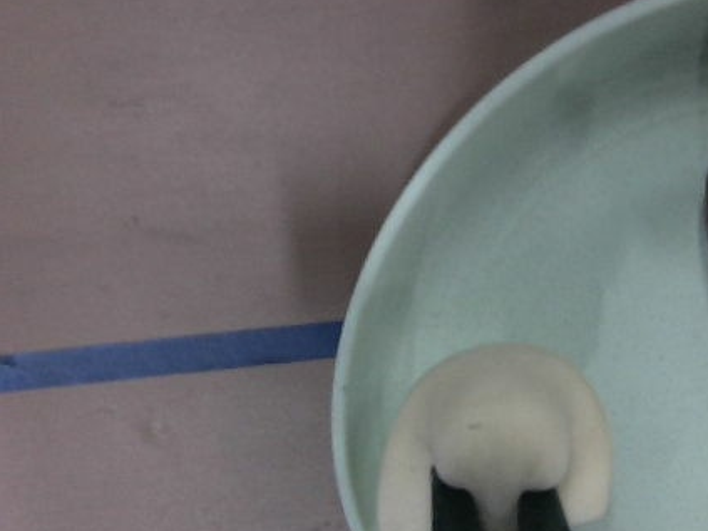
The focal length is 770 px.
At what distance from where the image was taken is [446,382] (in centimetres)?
16.3

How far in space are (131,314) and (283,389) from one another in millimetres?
41

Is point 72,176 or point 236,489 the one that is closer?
point 72,176

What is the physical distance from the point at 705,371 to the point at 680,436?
0.064ft

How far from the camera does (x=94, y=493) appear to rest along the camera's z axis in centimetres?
21.3

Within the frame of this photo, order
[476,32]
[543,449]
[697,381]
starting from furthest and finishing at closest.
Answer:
[697,381] > [476,32] > [543,449]

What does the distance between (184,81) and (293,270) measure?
0.050 meters

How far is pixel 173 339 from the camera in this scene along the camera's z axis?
0.646ft

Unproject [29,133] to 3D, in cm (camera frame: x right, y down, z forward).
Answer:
(-7.2, -3.0, 18.0)

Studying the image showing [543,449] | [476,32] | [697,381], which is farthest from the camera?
[697,381]

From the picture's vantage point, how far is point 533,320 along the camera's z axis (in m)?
0.189

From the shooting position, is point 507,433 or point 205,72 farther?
point 205,72

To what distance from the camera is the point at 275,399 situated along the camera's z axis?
202 mm

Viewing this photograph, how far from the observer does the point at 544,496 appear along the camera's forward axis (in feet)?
0.462

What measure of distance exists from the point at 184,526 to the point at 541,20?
0.520ft

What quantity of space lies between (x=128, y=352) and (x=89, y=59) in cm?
7.1

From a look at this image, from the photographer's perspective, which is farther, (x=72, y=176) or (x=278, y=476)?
(x=278, y=476)

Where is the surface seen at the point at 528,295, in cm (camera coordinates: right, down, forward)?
(4.2, 0.7, 18.6)

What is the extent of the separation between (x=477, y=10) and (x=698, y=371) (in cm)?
10.7

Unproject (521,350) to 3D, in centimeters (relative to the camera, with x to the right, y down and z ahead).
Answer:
(3.7, 1.9, 16.7)

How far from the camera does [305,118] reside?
17.7 cm

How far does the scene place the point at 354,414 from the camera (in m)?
0.177

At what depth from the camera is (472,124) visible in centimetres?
15.0
